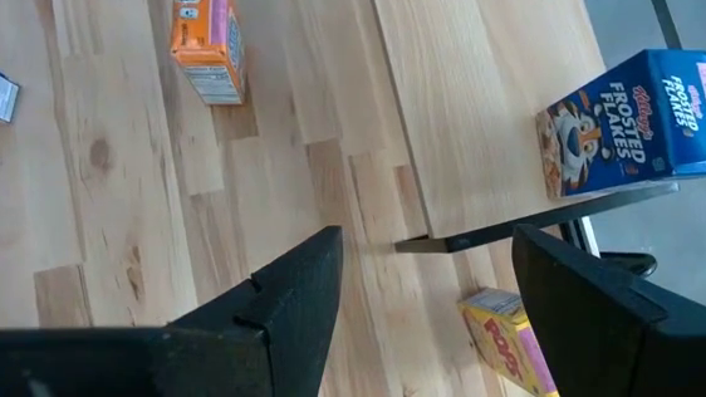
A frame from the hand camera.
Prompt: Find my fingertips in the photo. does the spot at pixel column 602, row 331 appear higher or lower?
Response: lower

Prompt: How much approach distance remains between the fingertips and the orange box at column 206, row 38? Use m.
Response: 0.24 m

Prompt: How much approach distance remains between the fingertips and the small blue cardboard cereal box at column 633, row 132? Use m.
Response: 0.14 m

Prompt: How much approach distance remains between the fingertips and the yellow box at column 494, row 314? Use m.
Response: 0.20 m

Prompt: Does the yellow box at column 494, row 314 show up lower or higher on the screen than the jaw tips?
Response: lower

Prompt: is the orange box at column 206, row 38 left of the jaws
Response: yes

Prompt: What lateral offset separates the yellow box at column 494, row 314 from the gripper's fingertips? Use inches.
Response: 3 in right

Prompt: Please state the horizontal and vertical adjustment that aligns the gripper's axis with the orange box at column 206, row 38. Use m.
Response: 0.16 m left and 0.04 m up

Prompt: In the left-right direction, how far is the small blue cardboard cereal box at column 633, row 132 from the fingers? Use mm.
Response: 132 mm right

